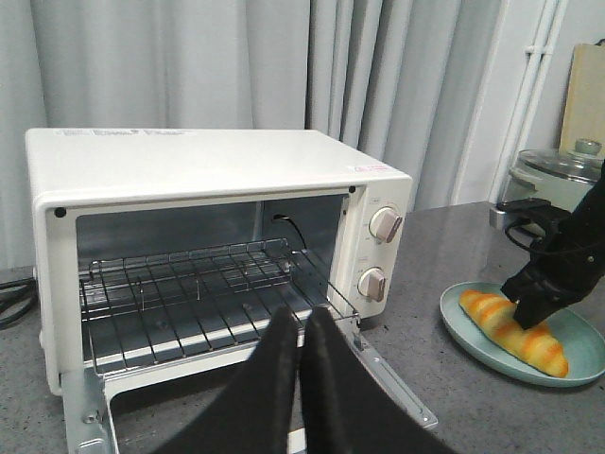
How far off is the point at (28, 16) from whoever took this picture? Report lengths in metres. 0.516 metres.
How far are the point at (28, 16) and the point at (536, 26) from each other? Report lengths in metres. 0.943 metres.
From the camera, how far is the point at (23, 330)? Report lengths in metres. 0.493 metres.
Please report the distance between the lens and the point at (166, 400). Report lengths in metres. 0.429 metres.
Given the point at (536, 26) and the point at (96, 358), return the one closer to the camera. The point at (96, 358).
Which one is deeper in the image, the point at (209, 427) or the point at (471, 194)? The point at (471, 194).
